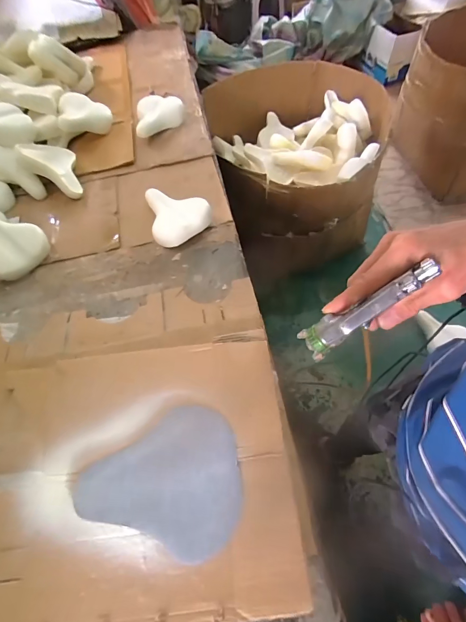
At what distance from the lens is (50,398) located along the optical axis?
72.4 centimetres

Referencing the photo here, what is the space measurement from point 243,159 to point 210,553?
149.9 cm

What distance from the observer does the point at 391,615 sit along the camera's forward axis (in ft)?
3.56

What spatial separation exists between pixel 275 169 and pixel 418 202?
41.30 inches

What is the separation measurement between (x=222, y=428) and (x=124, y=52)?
1.93m

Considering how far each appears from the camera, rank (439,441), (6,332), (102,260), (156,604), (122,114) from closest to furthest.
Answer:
(439,441), (156,604), (6,332), (102,260), (122,114)

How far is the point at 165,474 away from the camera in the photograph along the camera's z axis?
2.038ft

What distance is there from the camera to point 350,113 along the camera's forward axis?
1.54 meters

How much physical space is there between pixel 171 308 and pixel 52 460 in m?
0.41

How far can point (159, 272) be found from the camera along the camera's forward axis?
924mm

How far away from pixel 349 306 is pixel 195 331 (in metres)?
0.53

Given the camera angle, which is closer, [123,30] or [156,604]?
[156,604]

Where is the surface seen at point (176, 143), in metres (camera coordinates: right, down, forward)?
(-0.226, -0.668, 1.305)

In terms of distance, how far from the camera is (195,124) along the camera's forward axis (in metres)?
1.36

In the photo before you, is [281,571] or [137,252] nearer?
[281,571]

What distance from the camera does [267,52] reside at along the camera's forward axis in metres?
2.06

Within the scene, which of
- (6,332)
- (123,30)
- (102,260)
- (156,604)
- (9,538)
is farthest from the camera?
(123,30)

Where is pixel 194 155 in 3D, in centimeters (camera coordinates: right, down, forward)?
(-14.7, -59.7, 125.7)

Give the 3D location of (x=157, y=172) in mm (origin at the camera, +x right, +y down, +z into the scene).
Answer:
(-275, -504, 1195)

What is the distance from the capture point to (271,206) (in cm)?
135.0

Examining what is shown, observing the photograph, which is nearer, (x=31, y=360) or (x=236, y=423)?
(x=236, y=423)

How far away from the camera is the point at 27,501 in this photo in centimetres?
61.5

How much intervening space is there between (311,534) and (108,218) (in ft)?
3.46
